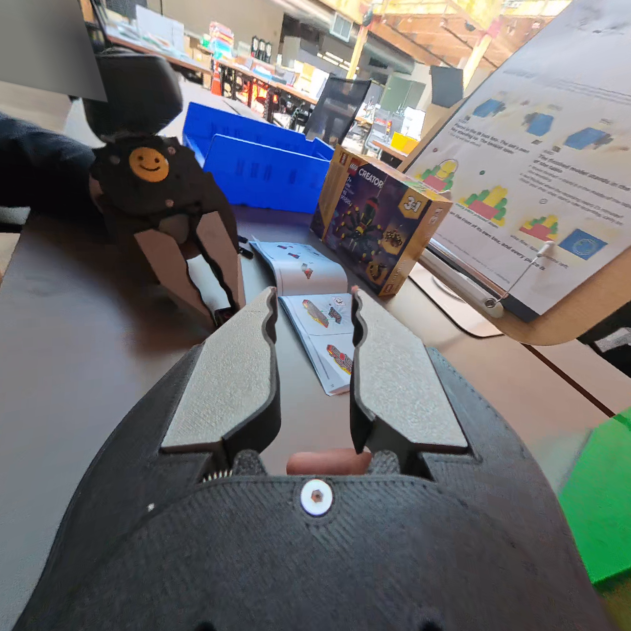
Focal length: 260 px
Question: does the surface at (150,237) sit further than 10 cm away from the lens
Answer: yes

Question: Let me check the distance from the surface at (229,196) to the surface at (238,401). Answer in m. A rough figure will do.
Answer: 0.45 m

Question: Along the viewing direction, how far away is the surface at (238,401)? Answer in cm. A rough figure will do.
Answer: 7 cm

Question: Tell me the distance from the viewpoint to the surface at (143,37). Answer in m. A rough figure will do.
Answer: 2.21 m

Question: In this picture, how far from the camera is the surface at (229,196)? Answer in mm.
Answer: 445 mm

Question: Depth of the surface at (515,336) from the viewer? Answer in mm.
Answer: 303 mm

